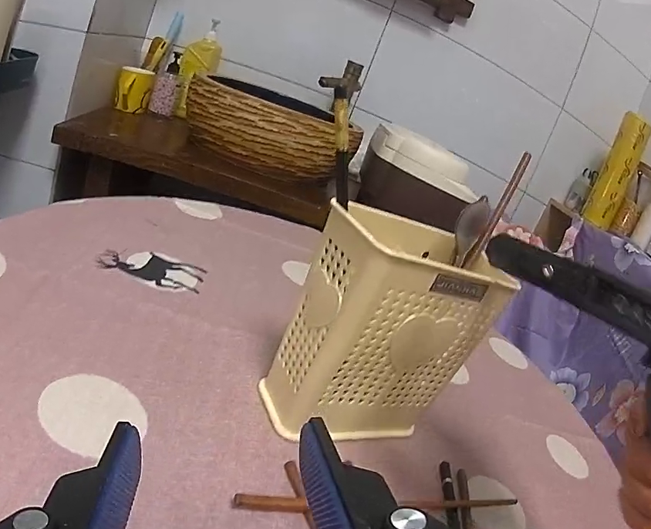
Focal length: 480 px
Prompt: With the surface at (360, 287) as zero, what's the depth of the surface at (274, 46), in centimetres? No need to be exact.
Response: 90

Prompt: Camera distance of the surface at (508, 92), in centimetres? No need to be exact.
Response: 127

Prompt: How far into the scene is the surface at (291, 227), counting from the camera, in centimetres? No need to be exact.
Response: 70

Prompt: Between the surface at (360, 287) and the surface at (285, 57), how far is it, in centimetres? No need to be exact.
Response: 108

Prompt: Please compute the straight-line distance between the surface at (291, 227) and the surface at (55, 296). [centimetres] No need to be exact.
Response: 41

Prompt: Estimate the true distance between the surface at (508, 92) and the surface at (274, 46). [centimetres] No need to be exact.
Response: 68

Prompt: the surface at (524, 329) further than 60 cm from cam
Write 1 for yes and 0 for no.
Response: 1

